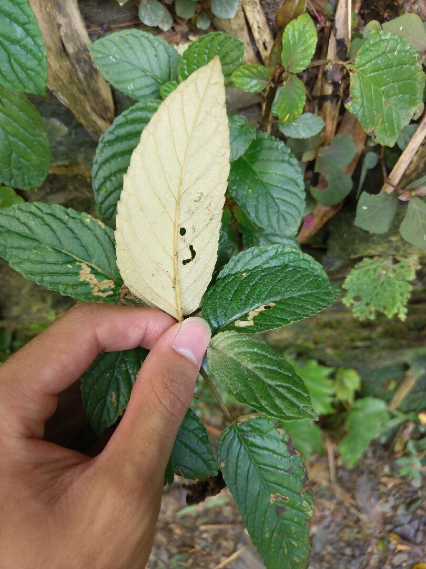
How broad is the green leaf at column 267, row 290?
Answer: It's about 1.3 in across.
